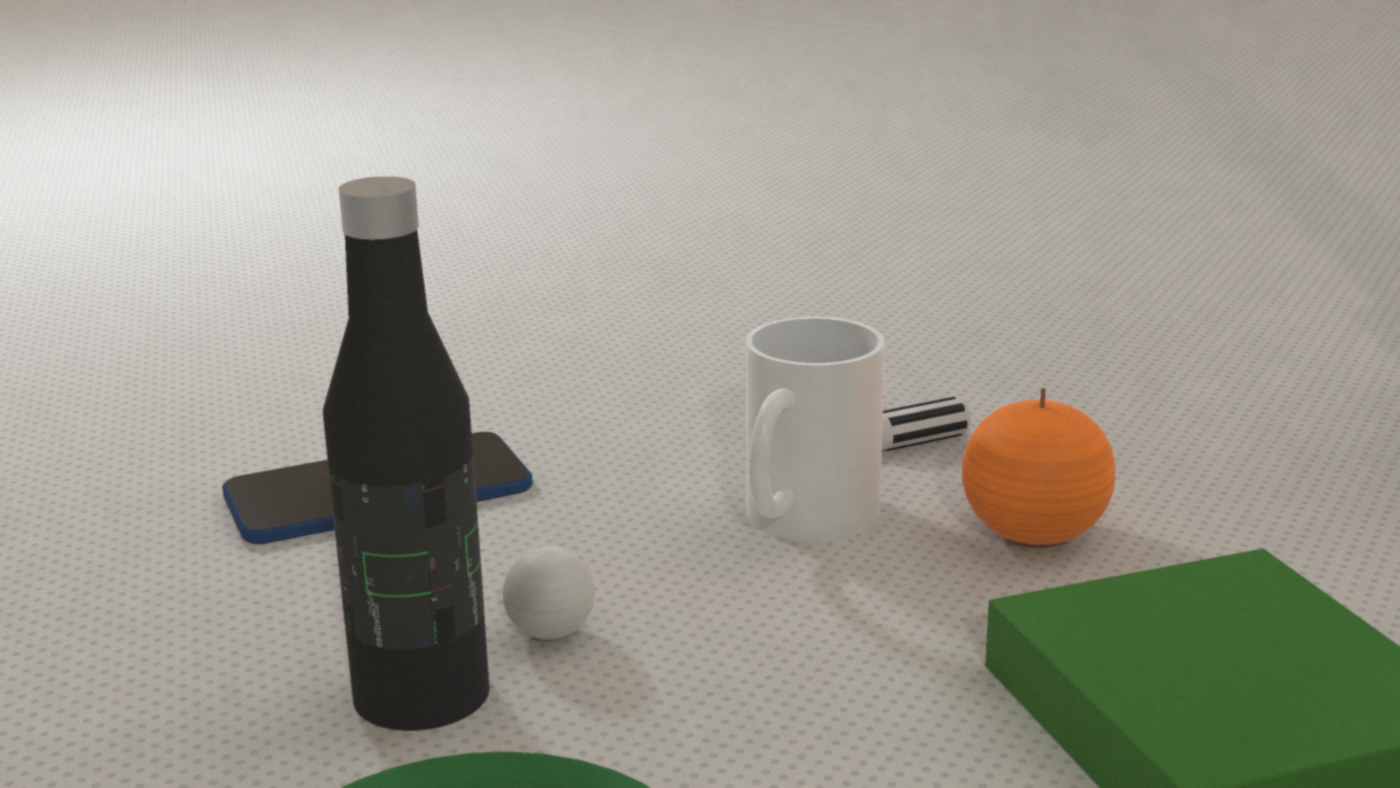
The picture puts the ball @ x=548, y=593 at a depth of 793 mm.
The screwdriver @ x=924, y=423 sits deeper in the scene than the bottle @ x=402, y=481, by 302 mm.
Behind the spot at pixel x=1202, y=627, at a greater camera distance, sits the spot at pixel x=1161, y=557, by 134 mm.
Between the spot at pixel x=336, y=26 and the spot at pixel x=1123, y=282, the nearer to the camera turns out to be the spot at pixel x=1123, y=282.
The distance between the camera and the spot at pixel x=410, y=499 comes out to 707 mm.
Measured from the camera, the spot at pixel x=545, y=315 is 1233 mm away.
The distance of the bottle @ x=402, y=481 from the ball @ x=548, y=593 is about 116 mm.
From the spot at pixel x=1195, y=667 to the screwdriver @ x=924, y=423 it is 311 mm.
